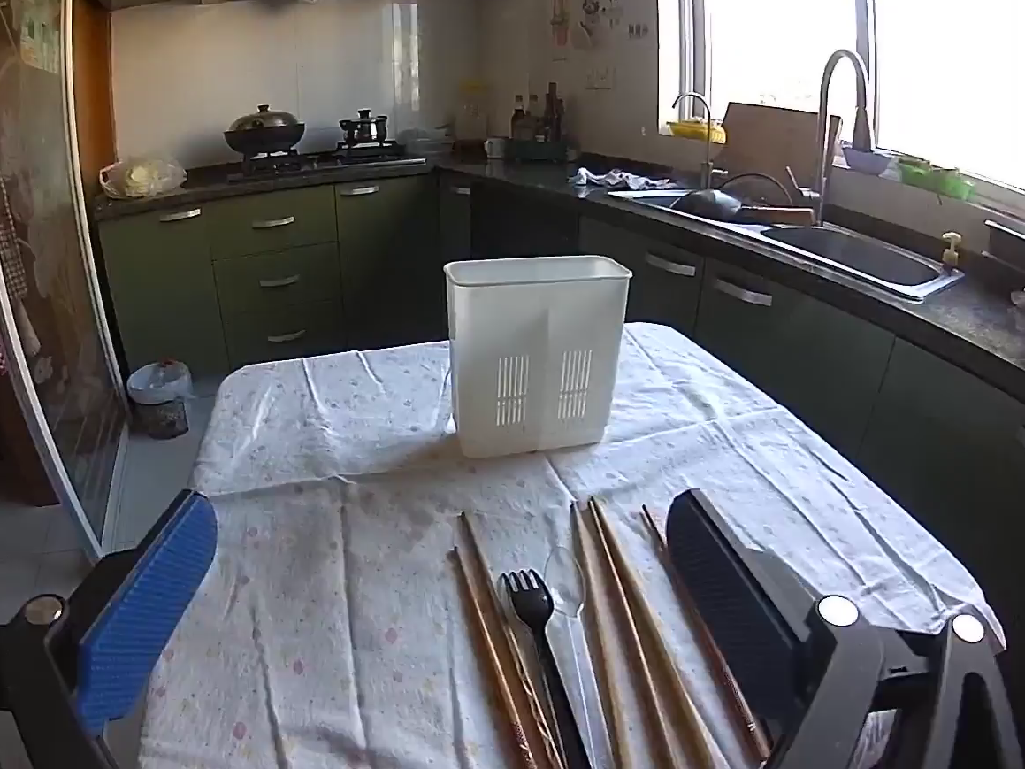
In this image, is the white two-compartment utensil holder at [538, 356] narrower than 6 cm? no
hey which is further back, the black fork at [547, 660] or the white two-compartment utensil holder at [538, 356] The white two-compartment utensil holder, I'd say.
For this image, determine the depth of the sink at [861, 253]. Give it in centimetres. It's 92.0 cm away.
How far off is the cloth-covered table at [313, 650] from whoever took this picture? Give it in centimetres. It's roughly 28.2 cm from the lens.
I need the actual distance from the cloth-covered table at [313, 650] to the sink at [861, 253], not the on-screen one. Give it in centimetres. That's roughly 124.7 cm.
